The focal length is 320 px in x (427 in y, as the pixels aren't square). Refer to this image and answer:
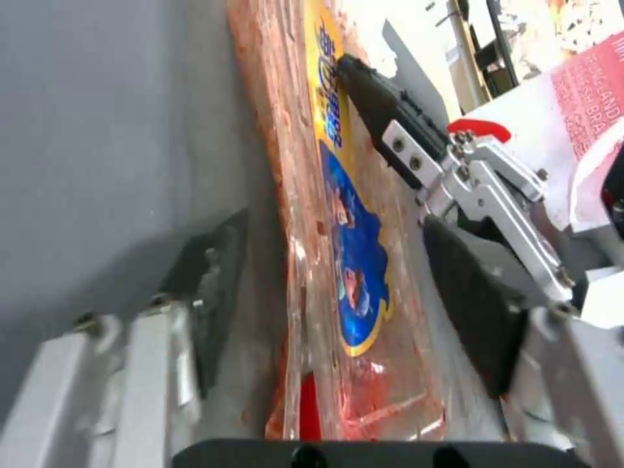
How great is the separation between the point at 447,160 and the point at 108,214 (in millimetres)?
128

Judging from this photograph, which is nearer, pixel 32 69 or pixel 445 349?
pixel 32 69

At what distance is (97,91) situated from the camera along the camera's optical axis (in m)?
0.100

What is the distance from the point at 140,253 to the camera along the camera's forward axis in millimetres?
96

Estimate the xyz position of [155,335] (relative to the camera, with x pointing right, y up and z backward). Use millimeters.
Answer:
(-35, -17, -70)

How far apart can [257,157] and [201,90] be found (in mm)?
32

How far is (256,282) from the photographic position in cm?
12.7

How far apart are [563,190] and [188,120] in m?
0.317

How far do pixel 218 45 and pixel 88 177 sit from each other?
8.1 centimetres

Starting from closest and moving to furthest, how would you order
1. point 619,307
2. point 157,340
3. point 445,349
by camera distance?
point 157,340 → point 619,307 → point 445,349

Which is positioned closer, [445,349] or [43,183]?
[43,183]

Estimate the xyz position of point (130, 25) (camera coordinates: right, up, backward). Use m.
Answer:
(-0.067, 0.058, -0.116)

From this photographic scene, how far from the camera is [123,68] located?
0.358ft

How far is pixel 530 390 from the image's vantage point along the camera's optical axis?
0.247 feet

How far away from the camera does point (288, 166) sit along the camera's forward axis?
12.0cm

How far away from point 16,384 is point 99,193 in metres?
0.042

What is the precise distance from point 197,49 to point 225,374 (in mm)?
104

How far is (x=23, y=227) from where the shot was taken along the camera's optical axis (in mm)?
77

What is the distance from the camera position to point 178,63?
0.420 feet

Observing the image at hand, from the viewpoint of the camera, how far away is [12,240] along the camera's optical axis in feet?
0.246

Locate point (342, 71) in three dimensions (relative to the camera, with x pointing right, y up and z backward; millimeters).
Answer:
(15, 59, -153)

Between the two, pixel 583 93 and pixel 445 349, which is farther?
pixel 583 93

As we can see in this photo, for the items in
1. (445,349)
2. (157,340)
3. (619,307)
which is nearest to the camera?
(157,340)
